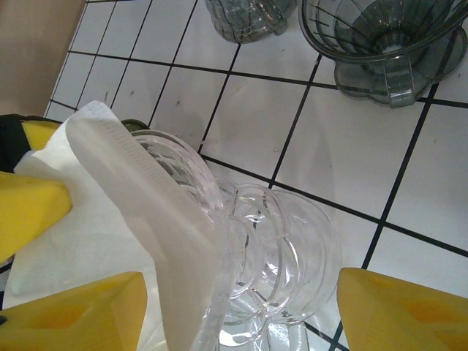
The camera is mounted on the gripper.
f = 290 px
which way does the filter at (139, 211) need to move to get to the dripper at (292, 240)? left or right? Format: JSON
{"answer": "right"}
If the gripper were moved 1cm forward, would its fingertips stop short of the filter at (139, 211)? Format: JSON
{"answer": true}
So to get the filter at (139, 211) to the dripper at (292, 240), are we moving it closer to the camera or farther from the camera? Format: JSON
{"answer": "farther"}
